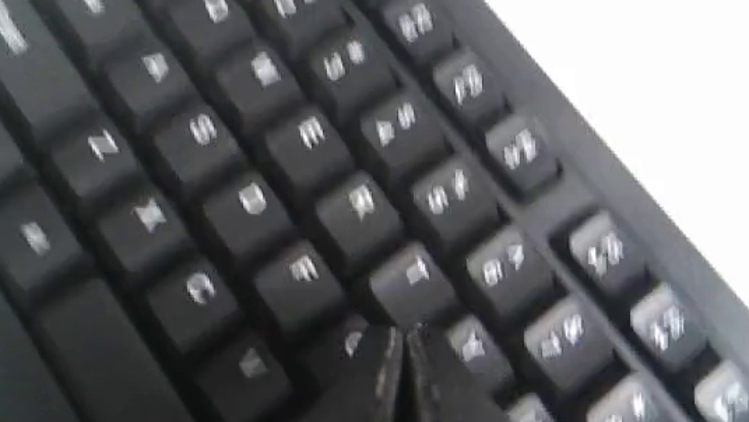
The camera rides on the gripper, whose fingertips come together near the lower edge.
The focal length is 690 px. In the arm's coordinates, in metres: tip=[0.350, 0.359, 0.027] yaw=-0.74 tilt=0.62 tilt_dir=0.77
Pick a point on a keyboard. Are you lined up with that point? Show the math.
Keyboard: at (248, 139)
Where the gripper would land, going straight down: (396, 412)
Error right in the picture ≈ -0.034 m
Error up in the picture ≈ 0.058 m
Picture right, in the arm's axes = (cos(yaw), sin(yaw)) = (cos(-0.74), sin(-0.74)) = (0.738, -0.674)
Picture up, in the arm's axes = (-sin(yaw), cos(yaw)) = (0.674, 0.738)
Move = error right · picture right + error up · picture up = -0.034 · (0.738, -0.674) + 0.058 · (0.674, 0.738) = (0.014, 0.066) m
Goal = tip + move = (0.350, 0.359) + (0.014, 0.066) = (0.364, 0.425) m
Distance to move = √(0.014² + 0.066²) = 0.067 m
Lined up (within 0.02 m)? 0.067 ≥ 0.02, so no
